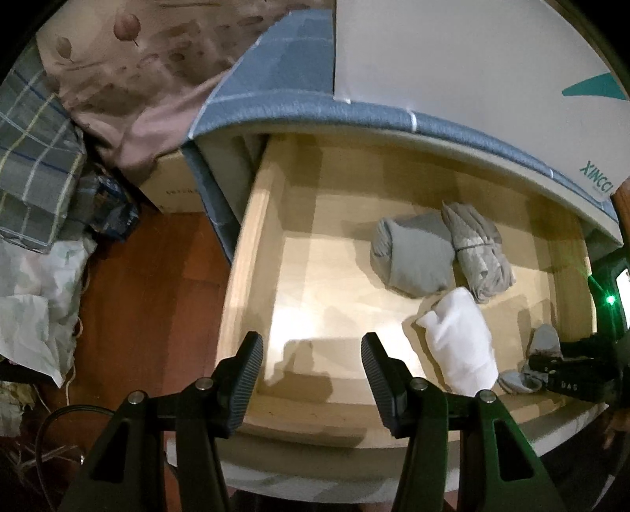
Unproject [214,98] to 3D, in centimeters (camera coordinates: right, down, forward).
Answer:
(-6.4, -11.5, 12.1)

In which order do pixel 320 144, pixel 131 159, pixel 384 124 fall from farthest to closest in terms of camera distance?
pixel 131 159
pixel 320 144
pixel 384 124

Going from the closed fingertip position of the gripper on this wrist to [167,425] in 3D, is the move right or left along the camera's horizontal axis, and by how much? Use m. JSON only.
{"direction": "left", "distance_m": 0.049}

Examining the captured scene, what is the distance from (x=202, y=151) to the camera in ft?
0.45

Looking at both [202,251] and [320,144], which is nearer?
[320,144]

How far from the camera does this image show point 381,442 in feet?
0.39

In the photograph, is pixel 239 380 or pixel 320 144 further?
pixel 320 144

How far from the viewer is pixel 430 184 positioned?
261 mm

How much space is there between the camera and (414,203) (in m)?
0.25

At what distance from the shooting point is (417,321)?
0.20 m

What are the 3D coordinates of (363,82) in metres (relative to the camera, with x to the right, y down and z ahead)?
(0.029, -0.102, 0.100)

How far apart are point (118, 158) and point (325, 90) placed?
0.58 meters

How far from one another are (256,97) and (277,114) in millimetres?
26

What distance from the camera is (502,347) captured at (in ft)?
0.65

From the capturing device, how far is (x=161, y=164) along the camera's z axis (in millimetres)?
411

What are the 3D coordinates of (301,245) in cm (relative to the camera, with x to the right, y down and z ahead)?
(-0.9, -2.5, 23.7)

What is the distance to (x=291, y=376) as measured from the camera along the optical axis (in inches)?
7.87

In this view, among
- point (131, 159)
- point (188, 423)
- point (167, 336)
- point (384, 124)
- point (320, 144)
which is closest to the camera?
point (188, 423)

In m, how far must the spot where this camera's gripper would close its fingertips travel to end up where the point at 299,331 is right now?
0.09

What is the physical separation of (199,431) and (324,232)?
0.21m

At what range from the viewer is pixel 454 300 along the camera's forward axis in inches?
7.12

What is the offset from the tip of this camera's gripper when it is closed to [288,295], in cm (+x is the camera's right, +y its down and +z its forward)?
(-2.1, -1.2, 9.2)

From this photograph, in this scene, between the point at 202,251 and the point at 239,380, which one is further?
the point at 202,251

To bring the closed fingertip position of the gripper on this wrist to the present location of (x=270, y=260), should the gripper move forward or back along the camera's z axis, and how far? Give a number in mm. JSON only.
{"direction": "forward", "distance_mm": 67}

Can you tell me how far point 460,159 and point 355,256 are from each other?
139 millimetres

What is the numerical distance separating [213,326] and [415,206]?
1.611 feet

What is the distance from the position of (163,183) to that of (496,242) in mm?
644
